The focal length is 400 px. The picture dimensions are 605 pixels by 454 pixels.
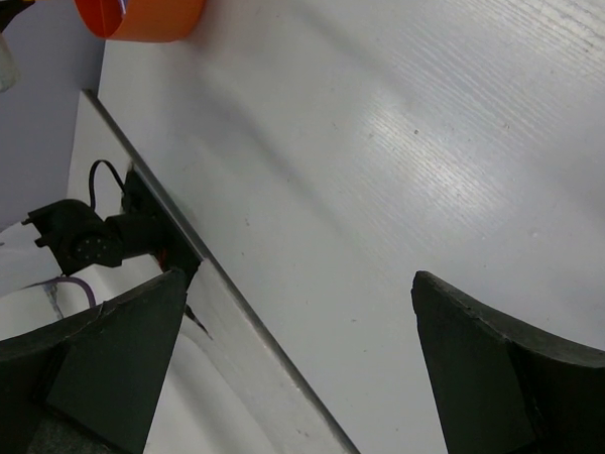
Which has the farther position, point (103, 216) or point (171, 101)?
point (103, 216)

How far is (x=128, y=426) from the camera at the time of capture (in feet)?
0.345

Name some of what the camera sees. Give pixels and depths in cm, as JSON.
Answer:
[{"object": "bowl", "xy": [143, 9], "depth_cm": 37.5}]

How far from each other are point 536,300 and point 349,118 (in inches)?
7.73

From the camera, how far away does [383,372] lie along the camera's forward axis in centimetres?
35.6

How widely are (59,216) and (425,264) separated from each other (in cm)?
41.3

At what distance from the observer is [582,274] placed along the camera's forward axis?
0.238 metres

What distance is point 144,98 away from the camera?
550 mm

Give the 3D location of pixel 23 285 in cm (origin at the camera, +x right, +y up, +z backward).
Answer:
(-30.8, -6.4, -44.1)

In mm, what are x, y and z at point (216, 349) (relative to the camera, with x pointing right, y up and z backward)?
(-119, -169, -549)

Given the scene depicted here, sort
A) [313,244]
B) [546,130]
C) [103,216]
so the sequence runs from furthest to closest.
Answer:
[103,216], [313,244], [546,130]

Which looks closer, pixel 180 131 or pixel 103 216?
pixel 180 131

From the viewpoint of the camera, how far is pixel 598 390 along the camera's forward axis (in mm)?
50

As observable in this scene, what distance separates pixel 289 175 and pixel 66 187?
2.004 ft

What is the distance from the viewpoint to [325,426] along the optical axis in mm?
416

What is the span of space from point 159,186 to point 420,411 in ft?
1.437

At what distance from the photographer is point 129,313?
4.18 inches

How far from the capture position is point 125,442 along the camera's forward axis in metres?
0.104
